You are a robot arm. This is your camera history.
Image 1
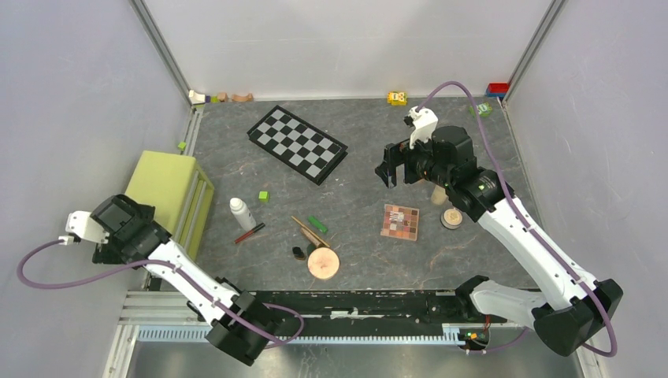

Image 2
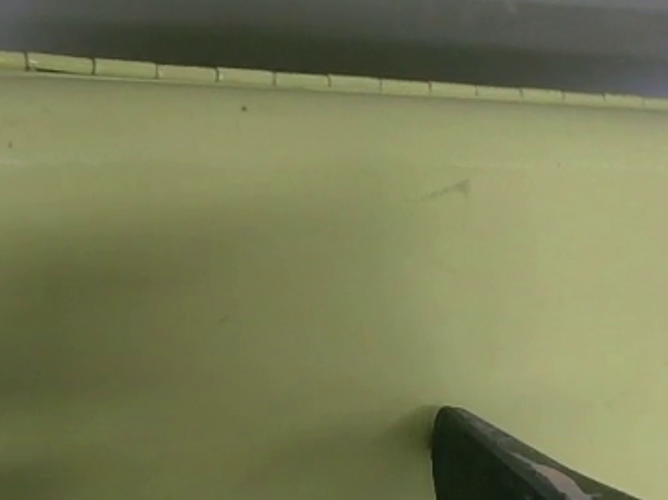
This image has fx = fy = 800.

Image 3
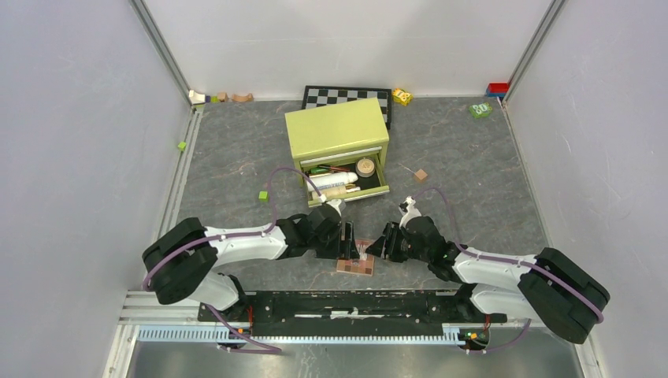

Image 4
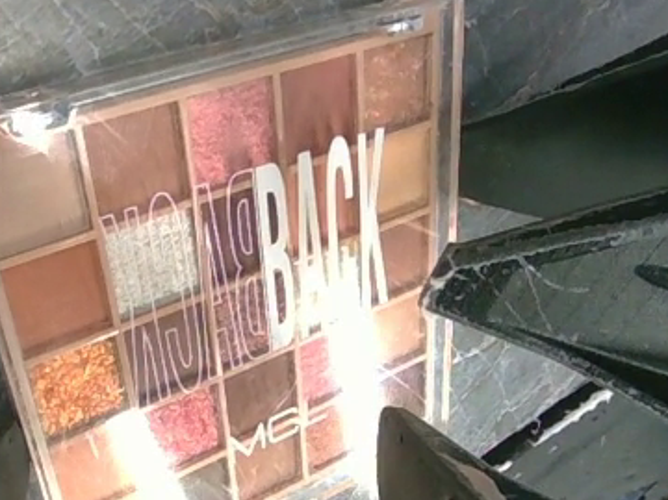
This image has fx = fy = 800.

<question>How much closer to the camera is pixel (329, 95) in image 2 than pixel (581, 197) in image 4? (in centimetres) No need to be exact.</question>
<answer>4</answer>
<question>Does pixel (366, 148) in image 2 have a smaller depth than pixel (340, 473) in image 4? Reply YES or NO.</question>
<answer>YES</answer>
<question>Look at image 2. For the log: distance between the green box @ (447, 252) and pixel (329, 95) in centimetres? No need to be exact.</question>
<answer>3</answer>
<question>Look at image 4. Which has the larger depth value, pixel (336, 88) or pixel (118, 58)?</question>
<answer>pixel (336, 88)</answer>
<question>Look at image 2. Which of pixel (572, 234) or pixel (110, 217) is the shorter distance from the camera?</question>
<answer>pixel (110, 217)</answer>
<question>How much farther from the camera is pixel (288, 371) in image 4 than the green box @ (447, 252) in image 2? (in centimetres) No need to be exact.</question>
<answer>3</answer>
